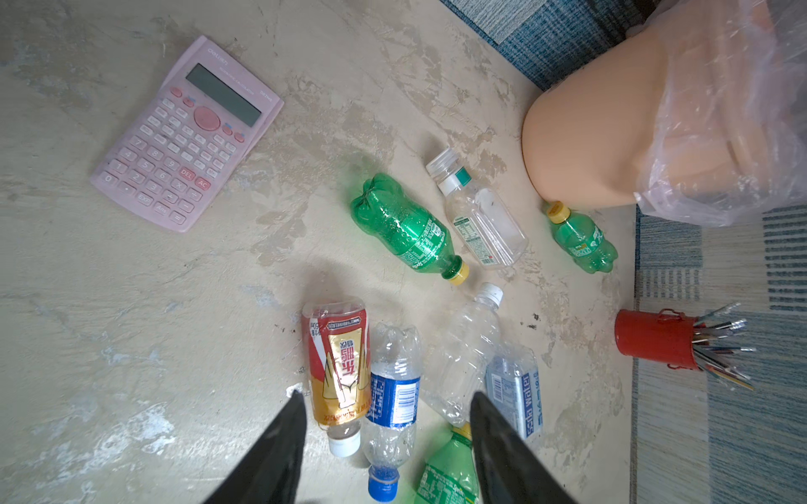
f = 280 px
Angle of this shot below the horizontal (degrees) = 58 degrees
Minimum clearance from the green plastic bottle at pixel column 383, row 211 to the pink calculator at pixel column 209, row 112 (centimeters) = 10.4 cm
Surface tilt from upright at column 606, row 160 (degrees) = 9 degrees
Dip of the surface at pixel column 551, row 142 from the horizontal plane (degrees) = 85 degrees
